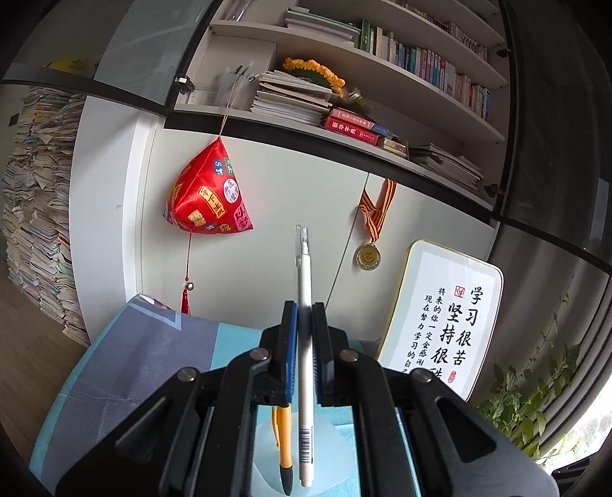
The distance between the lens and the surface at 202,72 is 455 mm.
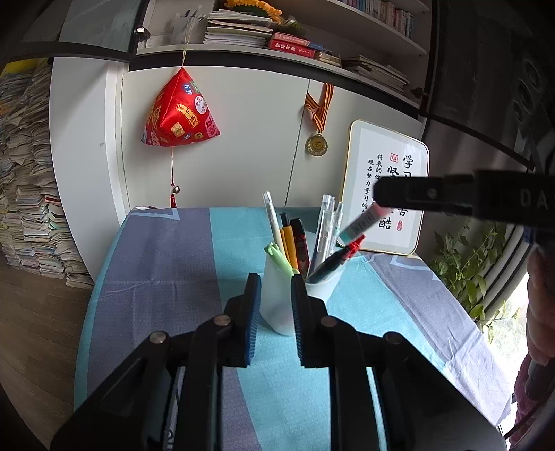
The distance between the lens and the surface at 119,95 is 363 mm.
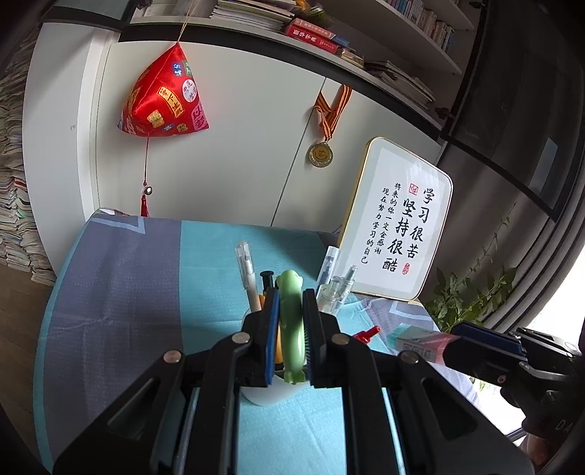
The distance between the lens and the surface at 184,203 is 528 mm.
